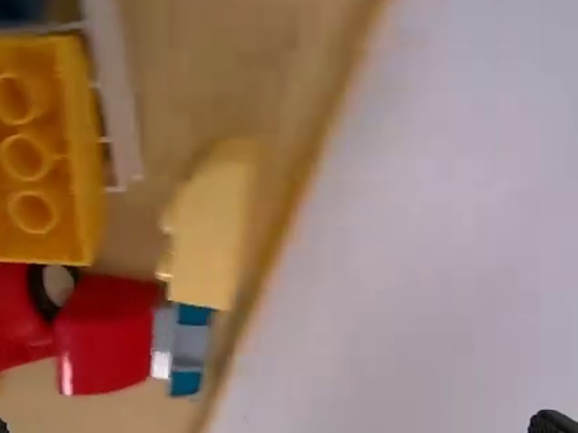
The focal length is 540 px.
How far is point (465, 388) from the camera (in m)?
0.228
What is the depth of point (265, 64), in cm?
16.9
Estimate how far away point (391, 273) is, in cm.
20.5
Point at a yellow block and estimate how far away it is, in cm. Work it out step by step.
Position in the image: (23, 96)
Endpoints: (11, 36), (53, 263)
Apparent span = √((53 - 11)² + (263 - 36)²) = 231 px
Real span ≈ 6.6 cm
Distance from the camera = focal length × real span / apparent span = 540 × 6.6 / 231 = 15.4 cm
